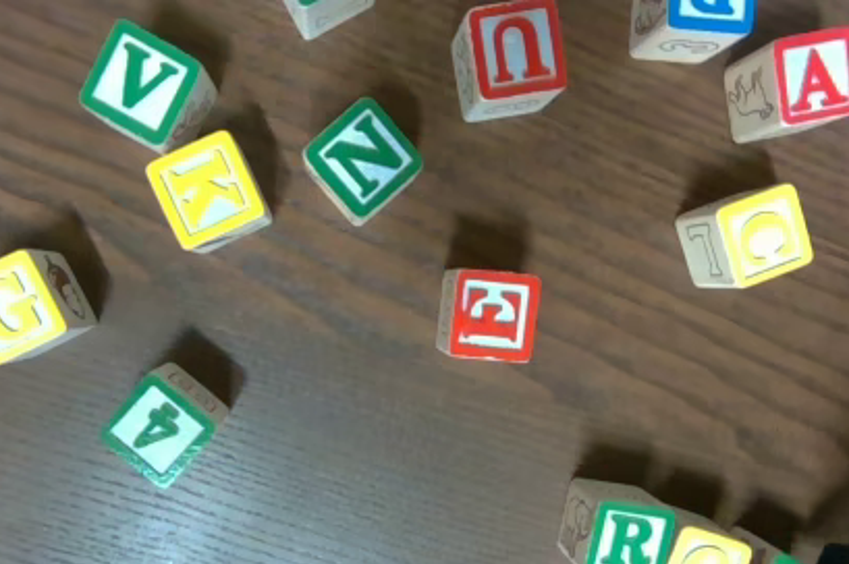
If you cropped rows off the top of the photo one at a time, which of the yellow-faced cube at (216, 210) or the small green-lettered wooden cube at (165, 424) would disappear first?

The yellow-faced cube

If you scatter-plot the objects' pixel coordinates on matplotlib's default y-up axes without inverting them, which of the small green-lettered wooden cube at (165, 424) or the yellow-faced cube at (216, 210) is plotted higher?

The small green-lettered wooden cube

